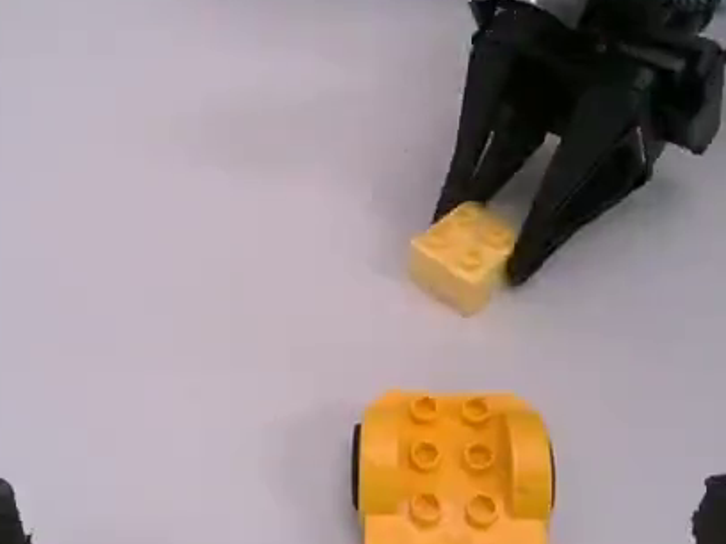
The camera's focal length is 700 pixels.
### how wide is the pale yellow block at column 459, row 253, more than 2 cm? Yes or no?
yes

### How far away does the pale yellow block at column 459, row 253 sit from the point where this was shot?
That's 269 mm.

